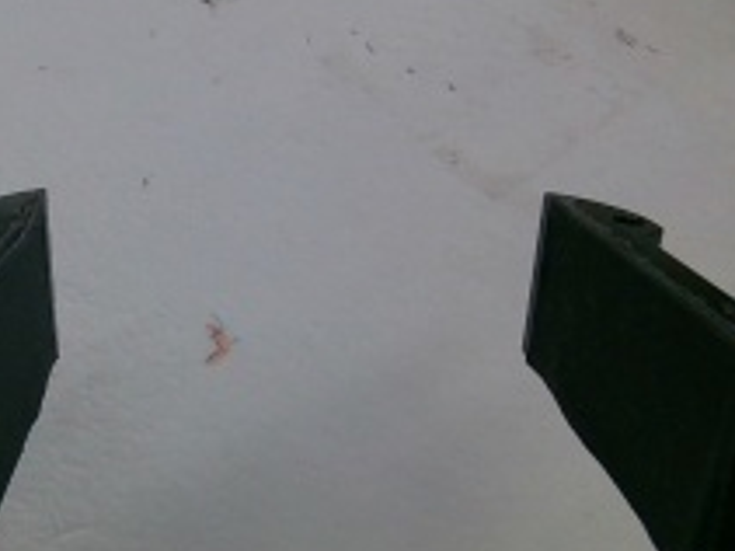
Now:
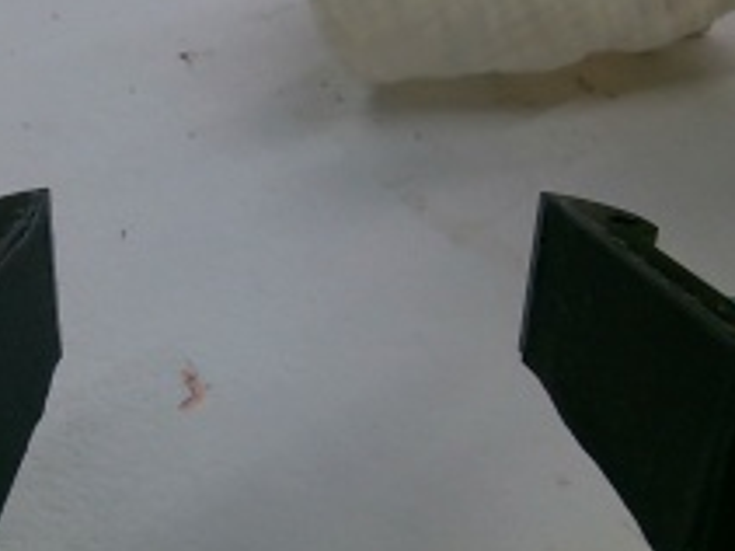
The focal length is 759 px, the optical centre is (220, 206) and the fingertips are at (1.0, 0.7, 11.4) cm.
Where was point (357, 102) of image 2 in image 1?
[388, 52]
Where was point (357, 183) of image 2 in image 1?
[387, 134]
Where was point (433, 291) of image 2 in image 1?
[468, 247]
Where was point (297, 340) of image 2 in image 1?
[326, 294]
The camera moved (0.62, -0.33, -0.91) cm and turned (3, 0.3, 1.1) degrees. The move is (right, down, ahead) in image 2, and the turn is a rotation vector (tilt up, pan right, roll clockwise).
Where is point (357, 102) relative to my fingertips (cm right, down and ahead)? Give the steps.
Match in image 1: (388, 52)
Lens distortion: small
Without the rotation = (388, 52) rotated by (-3, -0.3, -1.1) degrees = (380, 90)
Shift in x = 380 - 357 = 23 px
Pixels from centre = 380 - 220 = 160 px
Depth = (focal length * move right - pixels from centre * move ahead) / shift = (759 * 0.62 - 160 * (-0.91)) / 23 = (470.58 - (-145.6)) / 23 = 616.18 / 23 = 26.8 cm
Right of the camera = (x - centre x) * depth / focal length = (357 - 220) * 26.8 / 759 = 4.8 cm
Down from the camera = (y - centre y) * depth / focal length = (102 - 206) * 26.8 / 759 = -3.7 cm
From the fingertips = (right, down, depth) - fingertips = (4.8, -3.7, 26.8) - (1.0, 0.7, 11.4) = (3.8, -4.4, 15.4) cm
If I closed now, would that point be between the fingertips? no
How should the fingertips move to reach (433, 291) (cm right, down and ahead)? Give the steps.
Match in image 1: (468, 247)
Lens distortion: small
Without the rotation = (468, 247) rotated by (-3, -0.3, -1.1) degrees = (466, 282)
Shift in x = 466 - 433 = 33 px
Pixels from centre = 466 - 220 = 246 px
Depth = (focal length * move right - pixels from centre * move ahead) / shift = (759 * 0.62 - 246 * (-0.91)) / 33 = (470.58 - (-223.86)) / 33 = 694.44 / 33 = 21.0 cm
Right of the camera = (x - centre x) * depth / focal length = (433 - 220) * 21.0 / 759 = 5.9 cm
Down from the camera = (y - centre y) * depth / focal length = (291 - 206) * 21.0 / 759 = 2.4 cm
From the fingertips = (right, down, depth) - fingertips = (5.9, 2.4, 21.0) - (1.0, 0.7, 11.4) = (4.9, 1.7, 9.6) cm
If I closed now, would that point be between the fingertips? no
